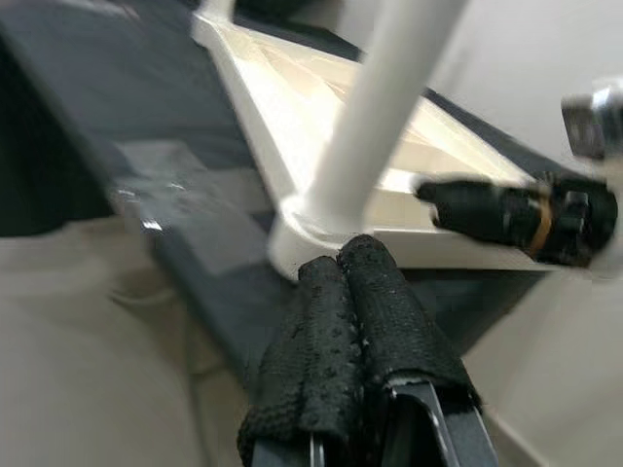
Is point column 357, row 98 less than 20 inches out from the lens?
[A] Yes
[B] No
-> A
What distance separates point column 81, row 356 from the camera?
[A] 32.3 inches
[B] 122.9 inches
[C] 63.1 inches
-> A
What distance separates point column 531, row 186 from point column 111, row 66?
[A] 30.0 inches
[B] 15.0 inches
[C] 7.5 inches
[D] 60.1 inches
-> B
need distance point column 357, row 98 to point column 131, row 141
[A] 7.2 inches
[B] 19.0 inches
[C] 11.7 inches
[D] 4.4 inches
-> A
